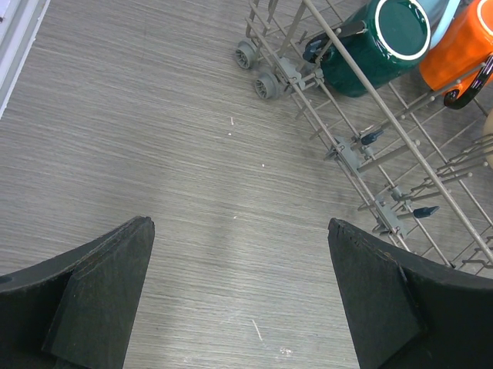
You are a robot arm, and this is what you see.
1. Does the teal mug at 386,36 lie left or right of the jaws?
right
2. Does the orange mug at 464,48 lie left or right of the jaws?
right
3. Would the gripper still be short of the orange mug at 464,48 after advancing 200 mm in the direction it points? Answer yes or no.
yes
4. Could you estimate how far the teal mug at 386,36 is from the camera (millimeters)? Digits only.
290
